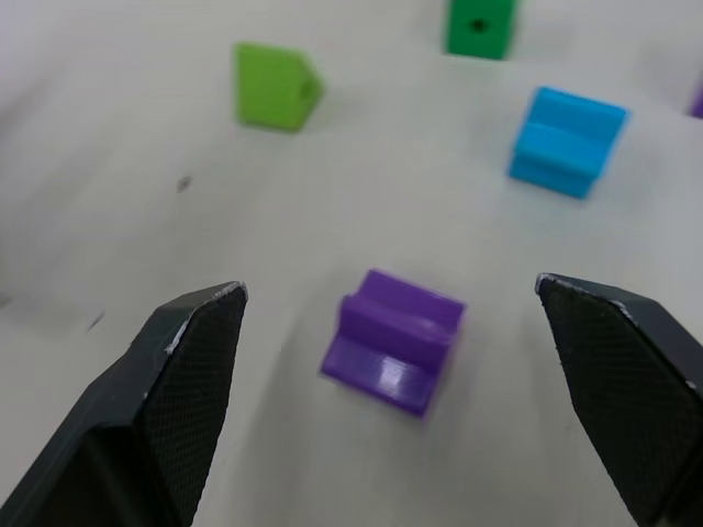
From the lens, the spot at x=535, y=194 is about 5.9 inches away.
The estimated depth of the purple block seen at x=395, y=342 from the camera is 4.5 inches.
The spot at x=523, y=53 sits 7.6 inches from the camera.
